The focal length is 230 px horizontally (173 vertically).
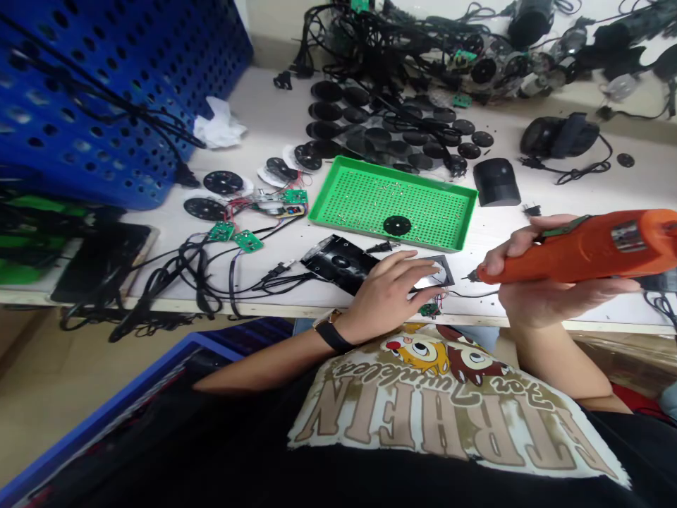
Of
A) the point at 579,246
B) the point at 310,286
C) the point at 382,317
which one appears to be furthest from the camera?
the point at 310,286

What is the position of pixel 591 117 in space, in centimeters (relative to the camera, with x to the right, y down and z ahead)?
(54.4, -40.6, 36.4)

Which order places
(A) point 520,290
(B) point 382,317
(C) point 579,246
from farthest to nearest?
1. (B) point 382,317
2. (A) point 520,290
3. (C) point 579,246

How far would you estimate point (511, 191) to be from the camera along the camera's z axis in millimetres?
330

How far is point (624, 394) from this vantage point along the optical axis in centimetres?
48.2

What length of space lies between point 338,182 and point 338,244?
0.150m

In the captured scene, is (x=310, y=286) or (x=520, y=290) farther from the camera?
(x=310, y=286)

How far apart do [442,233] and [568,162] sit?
1.194ft

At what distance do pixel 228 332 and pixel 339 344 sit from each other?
65.4 centimetres

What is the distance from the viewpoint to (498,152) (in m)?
0.380

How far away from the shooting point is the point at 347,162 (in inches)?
15.05

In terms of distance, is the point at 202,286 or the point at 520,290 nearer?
the point at 520,290

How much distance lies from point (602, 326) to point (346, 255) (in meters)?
0.482

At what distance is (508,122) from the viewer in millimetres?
388

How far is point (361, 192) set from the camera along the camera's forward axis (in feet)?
1.279

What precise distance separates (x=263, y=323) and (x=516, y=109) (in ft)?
3.812

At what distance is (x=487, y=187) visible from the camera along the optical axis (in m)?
0.345

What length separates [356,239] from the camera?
1.235ft

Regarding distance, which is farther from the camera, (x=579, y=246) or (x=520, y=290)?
(x=520, y=290)

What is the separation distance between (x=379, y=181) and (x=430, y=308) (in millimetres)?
291

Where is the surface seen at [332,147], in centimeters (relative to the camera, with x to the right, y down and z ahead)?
(-0.6, -24.5, 42.2)

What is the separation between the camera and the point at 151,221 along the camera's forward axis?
0.440m

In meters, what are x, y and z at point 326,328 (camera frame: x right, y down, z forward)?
(-0.012, 0.112, 0.276)
